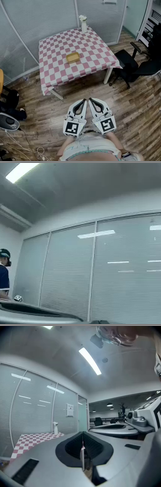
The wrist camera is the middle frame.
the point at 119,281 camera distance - 1.37m
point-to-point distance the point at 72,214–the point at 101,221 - 0.73m
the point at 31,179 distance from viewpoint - 2.79m
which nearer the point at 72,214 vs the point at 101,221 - the point at 101,221
